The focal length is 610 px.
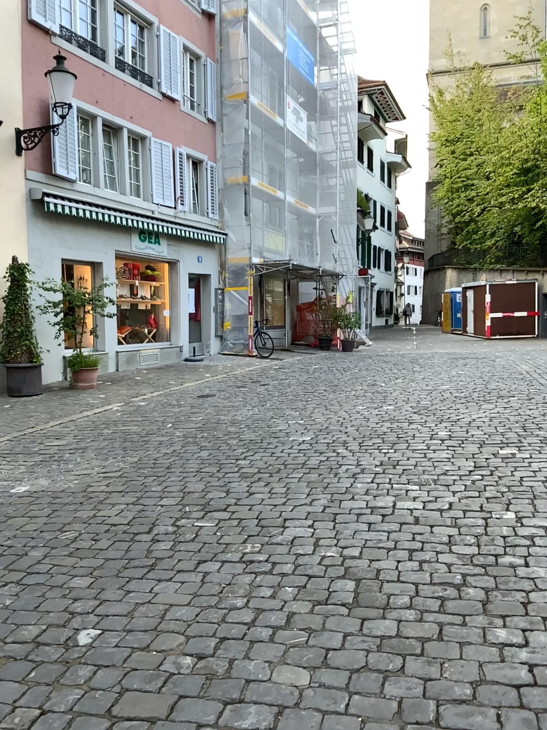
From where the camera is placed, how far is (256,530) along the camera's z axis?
3.64 meters

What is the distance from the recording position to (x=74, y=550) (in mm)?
3551

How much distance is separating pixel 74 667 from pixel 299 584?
41.7 inches

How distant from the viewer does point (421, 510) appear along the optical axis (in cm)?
377

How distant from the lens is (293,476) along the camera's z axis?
470 centimetres

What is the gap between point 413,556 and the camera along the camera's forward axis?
3133 millimetres

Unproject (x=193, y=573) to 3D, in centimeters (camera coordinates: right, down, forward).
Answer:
(-42, 108, 312)

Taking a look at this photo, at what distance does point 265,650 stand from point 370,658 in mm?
413

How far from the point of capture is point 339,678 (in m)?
2.17

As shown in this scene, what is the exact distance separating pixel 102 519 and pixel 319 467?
5.66 feet

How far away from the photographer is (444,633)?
2.41 metres

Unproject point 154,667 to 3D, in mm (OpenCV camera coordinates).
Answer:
(-463, 1166, 2326)

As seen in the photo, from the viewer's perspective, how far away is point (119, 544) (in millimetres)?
3584

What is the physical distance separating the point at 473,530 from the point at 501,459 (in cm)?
150

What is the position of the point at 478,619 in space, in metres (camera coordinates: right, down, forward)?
(0.84, 1.05, 2.50)

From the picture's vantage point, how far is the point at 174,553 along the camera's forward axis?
3.39 meters
